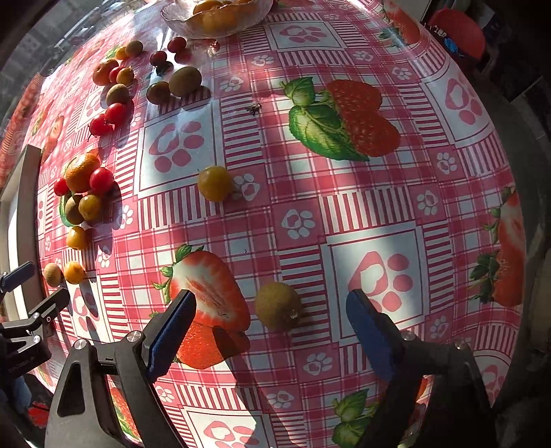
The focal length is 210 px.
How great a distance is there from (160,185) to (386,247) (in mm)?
161

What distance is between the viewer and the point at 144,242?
0.439ft

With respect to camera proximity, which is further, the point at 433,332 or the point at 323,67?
the point at 323,67

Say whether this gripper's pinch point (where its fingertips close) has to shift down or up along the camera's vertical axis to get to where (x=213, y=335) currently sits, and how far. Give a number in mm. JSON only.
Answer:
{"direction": "down", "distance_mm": 29}

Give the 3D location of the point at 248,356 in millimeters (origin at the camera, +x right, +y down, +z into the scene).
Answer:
(-15, 80, 123)

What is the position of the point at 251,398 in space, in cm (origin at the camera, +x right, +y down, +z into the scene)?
(-1.4, 11.8, 12.0)

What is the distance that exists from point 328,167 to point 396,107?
0.290 feet

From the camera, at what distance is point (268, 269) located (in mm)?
127

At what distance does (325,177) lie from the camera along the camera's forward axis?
0.420 feet

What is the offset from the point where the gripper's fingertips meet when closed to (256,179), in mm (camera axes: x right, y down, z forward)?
(-10, -72, 2)

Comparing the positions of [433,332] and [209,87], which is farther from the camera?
[209,87]

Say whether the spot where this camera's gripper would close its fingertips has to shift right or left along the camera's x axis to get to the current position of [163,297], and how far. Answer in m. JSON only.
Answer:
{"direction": "left", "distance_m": 0.076}

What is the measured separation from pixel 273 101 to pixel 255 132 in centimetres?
3.1

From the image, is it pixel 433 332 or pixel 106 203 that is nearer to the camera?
pixel 433 332

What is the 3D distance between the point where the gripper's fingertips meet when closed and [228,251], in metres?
0.04

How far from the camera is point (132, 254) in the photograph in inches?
5.26

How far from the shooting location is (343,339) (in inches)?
4.71

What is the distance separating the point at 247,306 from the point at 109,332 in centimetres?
13.3

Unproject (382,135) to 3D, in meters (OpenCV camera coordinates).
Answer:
(0.082, -0.073, 0.127)

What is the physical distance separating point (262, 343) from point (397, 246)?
0.11 meters

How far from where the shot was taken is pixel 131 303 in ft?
0.43

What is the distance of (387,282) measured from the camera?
120mm

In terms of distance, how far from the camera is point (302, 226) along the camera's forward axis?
12.7 cm

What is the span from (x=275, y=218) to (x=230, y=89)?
0.11 m

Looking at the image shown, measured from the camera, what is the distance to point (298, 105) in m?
0.13
